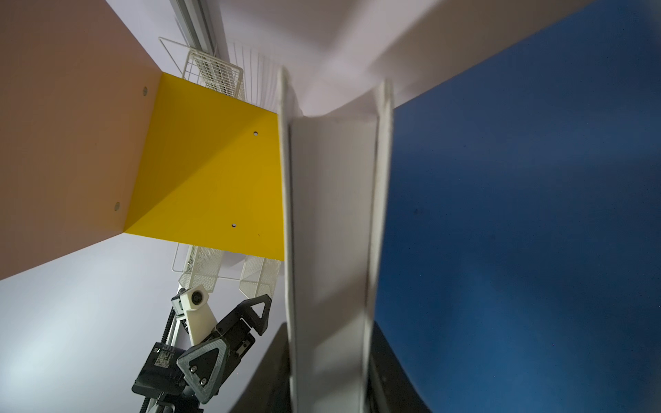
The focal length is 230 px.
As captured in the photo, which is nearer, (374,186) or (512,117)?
(374,186)

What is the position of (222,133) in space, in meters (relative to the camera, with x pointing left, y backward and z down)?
(0.143, -0.319, -0.088)

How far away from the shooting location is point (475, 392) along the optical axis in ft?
0.344

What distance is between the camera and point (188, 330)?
364 millimetres

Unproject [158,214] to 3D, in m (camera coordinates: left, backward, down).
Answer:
(0.219, -0.303, 0.015)

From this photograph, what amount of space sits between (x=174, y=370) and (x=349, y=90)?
54.1 cm

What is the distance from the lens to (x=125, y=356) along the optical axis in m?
0.702

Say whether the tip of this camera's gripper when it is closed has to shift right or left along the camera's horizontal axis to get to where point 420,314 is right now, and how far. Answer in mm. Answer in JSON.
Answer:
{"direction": "right", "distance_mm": 58}

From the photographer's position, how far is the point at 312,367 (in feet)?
0.246

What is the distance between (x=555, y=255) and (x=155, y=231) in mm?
379

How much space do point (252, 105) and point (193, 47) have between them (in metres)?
0.139

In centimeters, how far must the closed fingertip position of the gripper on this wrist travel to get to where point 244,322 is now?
39.5

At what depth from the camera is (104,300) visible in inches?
26.64

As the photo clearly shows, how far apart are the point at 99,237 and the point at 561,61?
0.387m

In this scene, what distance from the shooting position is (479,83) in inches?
5.54

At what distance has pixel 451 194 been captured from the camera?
14.1 centimetres

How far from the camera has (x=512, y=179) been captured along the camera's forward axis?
11.1 centimetres

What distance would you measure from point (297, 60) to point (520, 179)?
1.206 feet

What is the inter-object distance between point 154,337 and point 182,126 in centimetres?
72.5

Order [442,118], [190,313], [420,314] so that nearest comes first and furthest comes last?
[420,314], [442,118], [190,313]

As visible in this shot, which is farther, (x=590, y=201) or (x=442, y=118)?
(x=442, y=118)

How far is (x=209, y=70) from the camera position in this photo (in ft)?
1.309

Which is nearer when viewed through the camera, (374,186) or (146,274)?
(374,186)

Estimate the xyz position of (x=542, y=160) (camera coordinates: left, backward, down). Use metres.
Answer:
(-0.094, -0.101, -0.017)

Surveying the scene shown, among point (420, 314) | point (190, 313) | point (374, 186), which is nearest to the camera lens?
point (374, 186)

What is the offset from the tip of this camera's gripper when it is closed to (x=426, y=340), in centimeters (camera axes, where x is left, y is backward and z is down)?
(-5.8, -4.0, 2.4)

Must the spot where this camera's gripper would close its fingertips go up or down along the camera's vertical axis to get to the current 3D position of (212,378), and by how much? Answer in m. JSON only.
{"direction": "down", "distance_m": 0.169}
